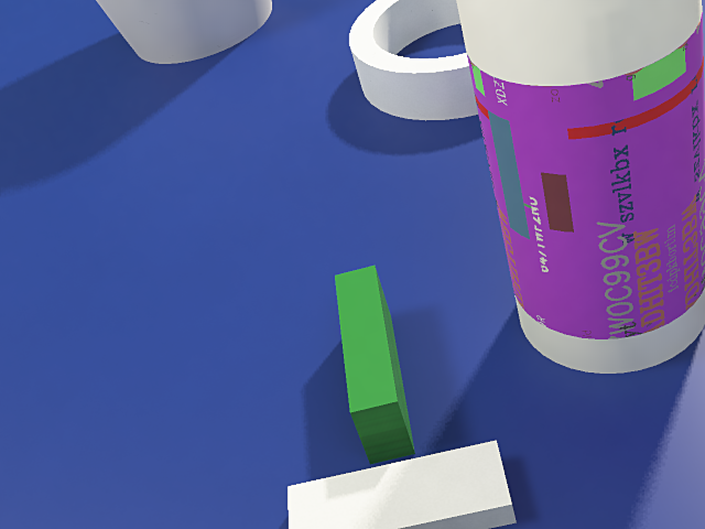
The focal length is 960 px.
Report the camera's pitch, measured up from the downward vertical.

~51°

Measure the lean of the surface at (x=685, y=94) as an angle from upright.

~0°

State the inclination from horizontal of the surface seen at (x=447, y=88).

~90°

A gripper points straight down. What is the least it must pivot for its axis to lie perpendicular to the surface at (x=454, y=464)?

~0°

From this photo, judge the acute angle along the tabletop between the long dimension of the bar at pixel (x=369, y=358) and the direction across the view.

~85°

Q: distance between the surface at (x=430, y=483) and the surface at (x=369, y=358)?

~4.2 centimetres

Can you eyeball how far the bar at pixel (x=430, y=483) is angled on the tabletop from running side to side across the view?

~4°

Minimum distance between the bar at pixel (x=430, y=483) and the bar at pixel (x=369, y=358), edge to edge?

~0.8 centimetres

